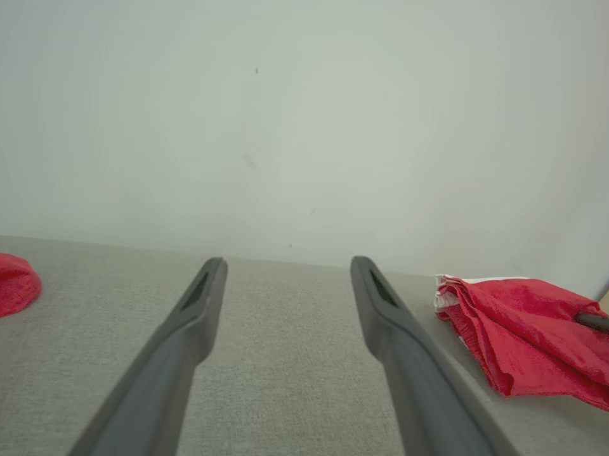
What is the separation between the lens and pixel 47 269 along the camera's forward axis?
0.279 metres

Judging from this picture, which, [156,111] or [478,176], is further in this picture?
[478,176]

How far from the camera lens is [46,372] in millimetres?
183

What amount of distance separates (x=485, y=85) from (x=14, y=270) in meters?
0.871

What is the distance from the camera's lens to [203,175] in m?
0.587

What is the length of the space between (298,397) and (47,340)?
0.618 feet

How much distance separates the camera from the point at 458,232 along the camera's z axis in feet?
2.750

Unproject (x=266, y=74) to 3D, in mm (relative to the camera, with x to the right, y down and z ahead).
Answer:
(-69, -279, 568)

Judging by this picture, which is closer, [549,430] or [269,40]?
[549,430]

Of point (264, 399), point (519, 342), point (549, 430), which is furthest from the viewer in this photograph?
point (519, 342)

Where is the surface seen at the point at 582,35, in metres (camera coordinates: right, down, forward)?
(0.647, -0.450, 0.744)

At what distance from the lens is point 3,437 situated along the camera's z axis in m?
0.144

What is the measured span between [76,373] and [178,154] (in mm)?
447

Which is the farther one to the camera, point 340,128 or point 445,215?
point 445,215

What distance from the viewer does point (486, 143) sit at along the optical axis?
2.521ft

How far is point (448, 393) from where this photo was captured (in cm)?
6.2

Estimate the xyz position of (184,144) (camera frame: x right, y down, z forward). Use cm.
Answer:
(-22.0, -15.4, 55.8)

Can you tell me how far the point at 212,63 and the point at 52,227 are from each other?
420mm

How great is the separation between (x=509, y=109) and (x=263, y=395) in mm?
840

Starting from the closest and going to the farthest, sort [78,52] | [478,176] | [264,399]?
[264,399] < [78,52] < [478,176]

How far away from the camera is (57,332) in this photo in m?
0.214

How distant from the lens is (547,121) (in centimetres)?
80.2

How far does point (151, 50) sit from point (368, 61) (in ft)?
1.297
